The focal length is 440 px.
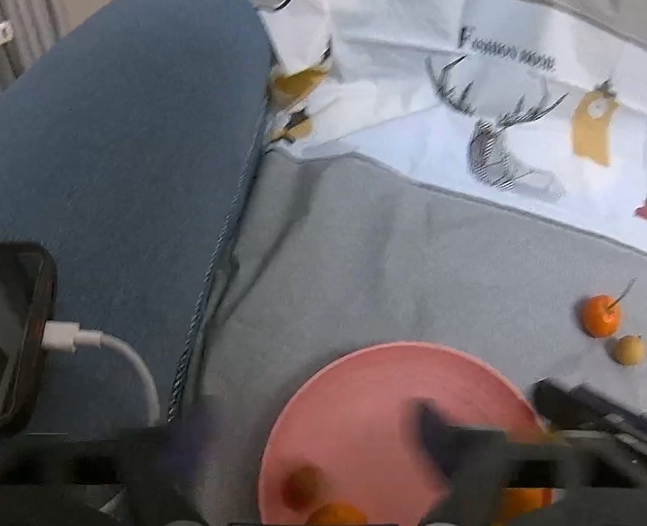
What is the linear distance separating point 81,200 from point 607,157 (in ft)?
1.959

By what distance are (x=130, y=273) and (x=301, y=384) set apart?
141mm

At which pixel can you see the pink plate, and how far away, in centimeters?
[374,394], 29.3 centimeters

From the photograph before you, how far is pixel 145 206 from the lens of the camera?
0.226m

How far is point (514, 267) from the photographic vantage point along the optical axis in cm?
39.2

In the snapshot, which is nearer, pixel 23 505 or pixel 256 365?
pixel 23 505

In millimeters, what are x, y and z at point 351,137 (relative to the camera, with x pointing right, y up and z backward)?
(31, 136, -461)

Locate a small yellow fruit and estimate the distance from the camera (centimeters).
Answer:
(628, 349), 33.1 centimeters

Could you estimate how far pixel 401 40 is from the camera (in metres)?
0.482

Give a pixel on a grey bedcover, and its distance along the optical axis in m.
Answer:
[386,257], 0.374 m

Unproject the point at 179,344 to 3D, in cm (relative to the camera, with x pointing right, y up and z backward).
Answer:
(-9.1, -5.0, -26.2)

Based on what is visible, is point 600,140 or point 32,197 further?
point 600,140

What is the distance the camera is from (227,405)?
0.881 feet

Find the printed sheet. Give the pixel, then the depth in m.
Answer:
(505, 81), 0.478 m

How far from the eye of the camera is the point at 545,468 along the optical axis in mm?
77

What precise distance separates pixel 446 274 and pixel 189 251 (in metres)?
0.221

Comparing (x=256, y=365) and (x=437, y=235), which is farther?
(x=437, y=235)

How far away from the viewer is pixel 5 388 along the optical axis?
0.392 ft

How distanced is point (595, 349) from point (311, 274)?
0.273m

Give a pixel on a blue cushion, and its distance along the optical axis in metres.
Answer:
(102, 140), 0.223 metres

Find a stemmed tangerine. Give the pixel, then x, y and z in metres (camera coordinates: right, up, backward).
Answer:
(603, 316), at (0.260, -0.044, -0.345)

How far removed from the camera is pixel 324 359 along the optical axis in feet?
1.001

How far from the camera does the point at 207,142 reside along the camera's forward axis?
29.5 centimetres
